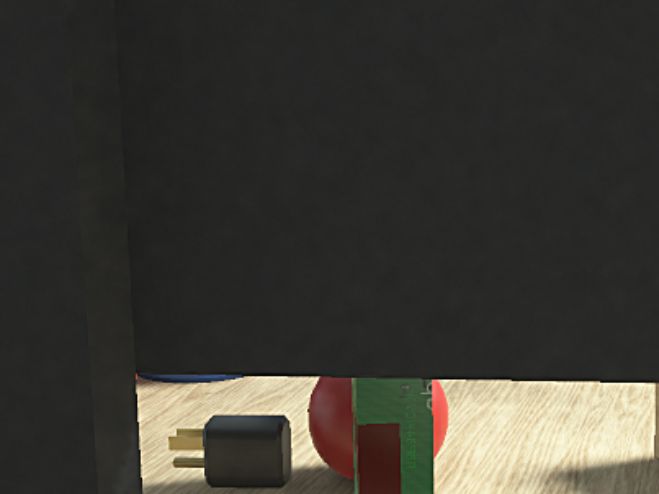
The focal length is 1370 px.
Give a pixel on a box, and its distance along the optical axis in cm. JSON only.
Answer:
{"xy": [394, 476], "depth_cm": 49.8}

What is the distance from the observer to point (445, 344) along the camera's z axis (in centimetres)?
29.4

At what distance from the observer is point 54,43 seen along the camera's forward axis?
27.6 centimetres

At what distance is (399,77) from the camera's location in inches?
11.36

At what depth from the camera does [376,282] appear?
0.296 m

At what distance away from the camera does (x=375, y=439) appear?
0.496m

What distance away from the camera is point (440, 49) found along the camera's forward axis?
0.937ft

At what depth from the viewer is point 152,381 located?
0.836 m

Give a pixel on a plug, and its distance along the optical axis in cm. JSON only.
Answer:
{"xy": [239, 450], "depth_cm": 61.2}
